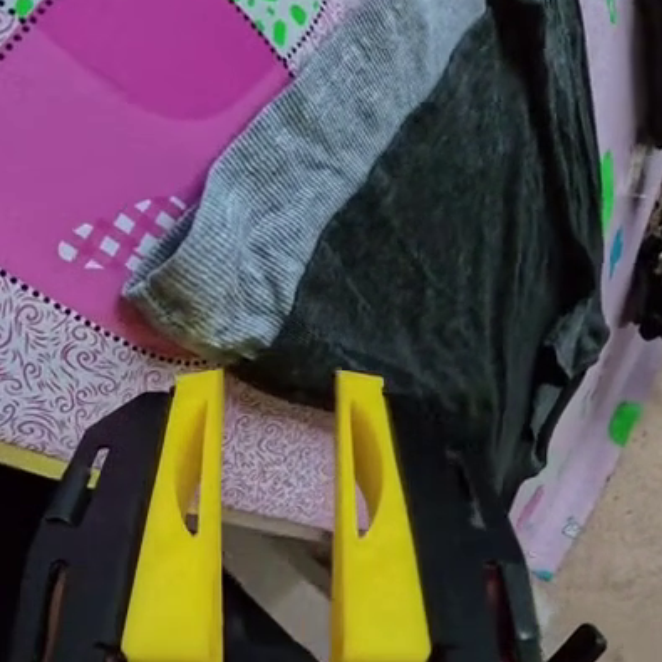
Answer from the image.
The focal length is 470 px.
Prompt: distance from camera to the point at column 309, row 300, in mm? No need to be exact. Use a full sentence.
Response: The distance from the camera to the point at column 309, row 300 is 227 millimetres.

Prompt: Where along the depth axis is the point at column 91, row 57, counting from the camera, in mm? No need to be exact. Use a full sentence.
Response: The point at column 91, row 57 appears at a camera distance of 129 millimetres.

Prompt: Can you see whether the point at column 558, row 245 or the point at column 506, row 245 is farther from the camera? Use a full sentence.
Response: Between the point at column 558, row 245 and the point at column 506, row 245, the more distant from the lens is the point at column 558, row 245.

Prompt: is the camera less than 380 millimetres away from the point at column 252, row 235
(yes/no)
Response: Yes.

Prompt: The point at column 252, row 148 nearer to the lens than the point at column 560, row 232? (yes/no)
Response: Yes.

